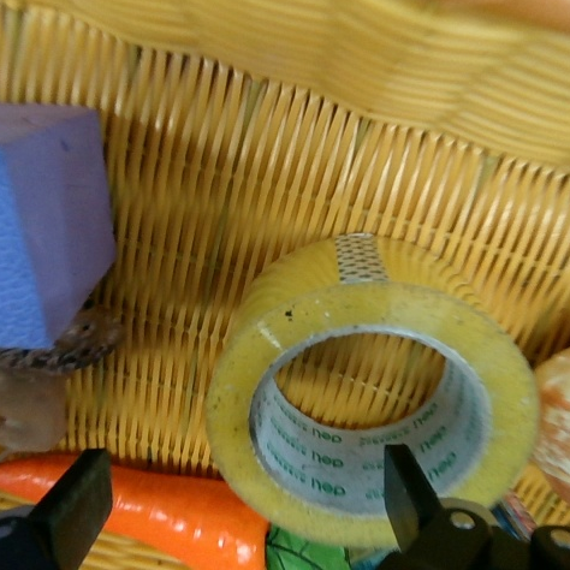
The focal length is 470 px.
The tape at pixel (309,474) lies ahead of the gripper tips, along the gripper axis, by 1.9 centimetres.
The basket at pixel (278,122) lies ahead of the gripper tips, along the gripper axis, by 1.2 centimetres.
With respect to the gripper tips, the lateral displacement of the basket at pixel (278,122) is 1.1 centimetres right.
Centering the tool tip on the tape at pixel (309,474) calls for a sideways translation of 2.3 centimetres right.
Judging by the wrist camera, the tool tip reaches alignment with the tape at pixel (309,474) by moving down.
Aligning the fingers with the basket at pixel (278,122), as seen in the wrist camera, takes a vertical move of 11.5 centimetres up.
